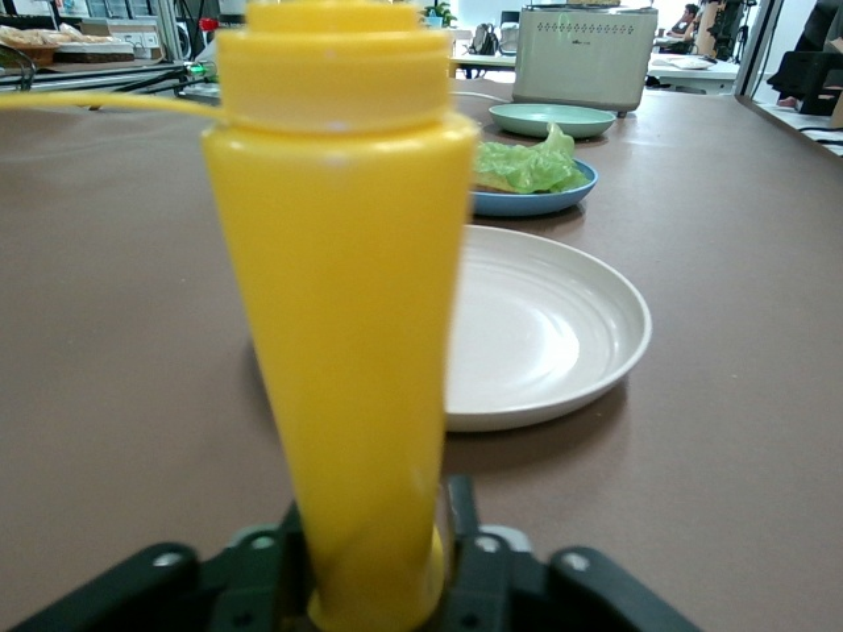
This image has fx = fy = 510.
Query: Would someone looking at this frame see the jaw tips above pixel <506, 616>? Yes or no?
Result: Yes.
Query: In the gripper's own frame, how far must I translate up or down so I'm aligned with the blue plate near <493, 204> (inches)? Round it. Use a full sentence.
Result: The TCP, moving up or down in the end effector's frame to center on the blue plate near <493, 204>, needs to go 5 inches up.
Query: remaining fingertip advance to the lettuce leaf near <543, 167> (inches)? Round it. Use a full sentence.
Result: Along the gripper's pointing direction, the lettuce leaf near <543, 167> lies ahead of the fingertips by 12 inches.
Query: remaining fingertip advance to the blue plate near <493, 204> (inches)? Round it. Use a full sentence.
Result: Along the gripper's pointing direction, the blue plate near <493, 204> lies ahead of the fingertips by 11 inches.
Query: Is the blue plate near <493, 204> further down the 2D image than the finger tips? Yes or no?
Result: No.
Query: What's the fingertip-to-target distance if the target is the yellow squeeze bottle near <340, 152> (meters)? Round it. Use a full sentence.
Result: The yellow squeeze bottle near <340, 152> sits 0.13 meters from the gripper's fingertips.
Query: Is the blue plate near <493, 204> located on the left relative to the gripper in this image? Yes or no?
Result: no
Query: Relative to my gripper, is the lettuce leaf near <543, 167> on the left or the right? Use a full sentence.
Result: To reach the lettuce leaf near <543, 167>, the hand has to go right.
